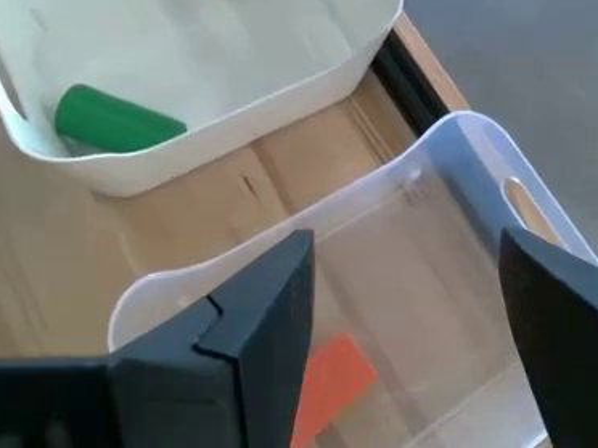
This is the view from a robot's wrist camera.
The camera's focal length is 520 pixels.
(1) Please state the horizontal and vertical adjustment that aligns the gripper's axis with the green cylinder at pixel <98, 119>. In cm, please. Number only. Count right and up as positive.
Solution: -15, -2
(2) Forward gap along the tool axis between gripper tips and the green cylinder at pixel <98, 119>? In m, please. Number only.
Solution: 0.17
